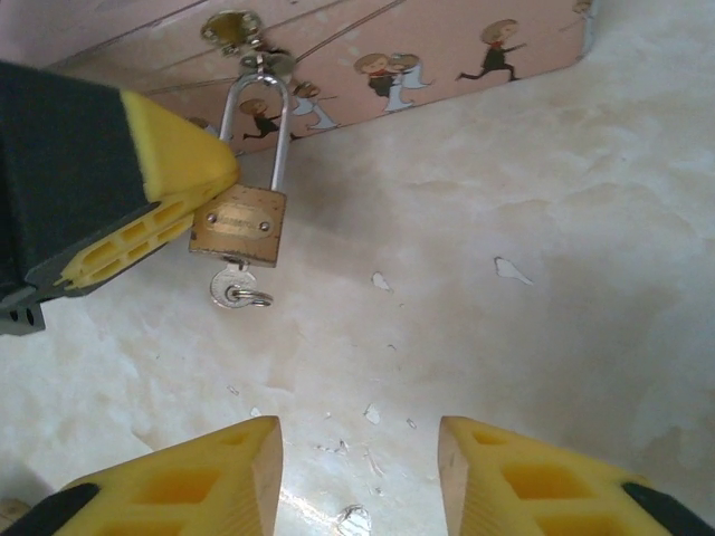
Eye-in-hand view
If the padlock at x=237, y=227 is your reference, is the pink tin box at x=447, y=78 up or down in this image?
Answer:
up
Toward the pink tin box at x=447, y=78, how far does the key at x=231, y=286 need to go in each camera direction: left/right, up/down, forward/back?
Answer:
right: 80 mm, then up: 85 mm, then forward: 33 mm
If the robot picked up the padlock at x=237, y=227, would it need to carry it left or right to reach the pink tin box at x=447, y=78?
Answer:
right
